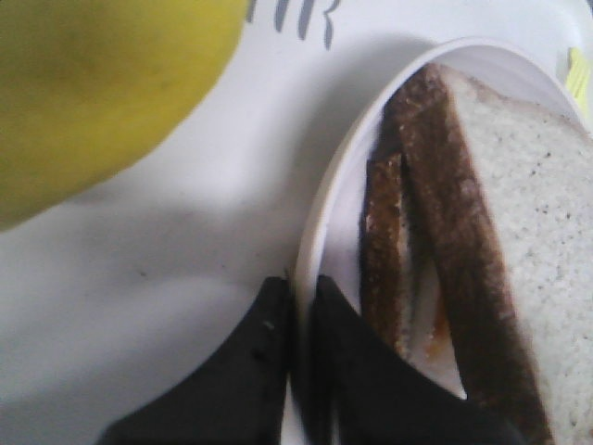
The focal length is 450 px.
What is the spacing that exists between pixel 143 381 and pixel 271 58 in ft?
0.336

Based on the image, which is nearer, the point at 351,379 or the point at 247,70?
the point at 351,379

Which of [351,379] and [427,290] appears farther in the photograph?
[427,290]

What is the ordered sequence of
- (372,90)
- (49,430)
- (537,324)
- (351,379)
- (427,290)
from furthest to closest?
(372,90), (427,290), (537,324), (49,430), (351,379)

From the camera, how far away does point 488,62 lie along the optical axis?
6.52 inches

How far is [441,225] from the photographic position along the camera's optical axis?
13.7 centimetres

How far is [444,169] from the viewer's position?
13.8cm

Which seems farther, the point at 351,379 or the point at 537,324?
the point at 537,324

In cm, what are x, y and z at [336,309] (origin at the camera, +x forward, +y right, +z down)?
(10.0, 0.9, 2.4)

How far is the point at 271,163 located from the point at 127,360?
0.229 ft

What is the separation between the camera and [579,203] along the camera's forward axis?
0.170m

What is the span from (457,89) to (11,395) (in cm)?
14.4

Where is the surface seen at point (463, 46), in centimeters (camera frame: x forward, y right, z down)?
(15.4, 5.6, -5.2)

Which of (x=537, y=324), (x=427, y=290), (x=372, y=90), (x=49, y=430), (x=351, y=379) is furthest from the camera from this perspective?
(x=372, y=90)

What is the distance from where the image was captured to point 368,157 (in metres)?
0.159

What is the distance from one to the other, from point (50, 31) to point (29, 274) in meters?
0.052

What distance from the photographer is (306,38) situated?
15.9 centimetres

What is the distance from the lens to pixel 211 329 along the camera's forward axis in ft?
0.423

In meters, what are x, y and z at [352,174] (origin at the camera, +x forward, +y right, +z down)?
(0.154, 0.019, -0.009)

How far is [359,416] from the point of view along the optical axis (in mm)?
62

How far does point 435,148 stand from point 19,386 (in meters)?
0.124

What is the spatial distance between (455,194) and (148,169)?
3.44 inches

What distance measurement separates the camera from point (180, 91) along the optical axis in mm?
115
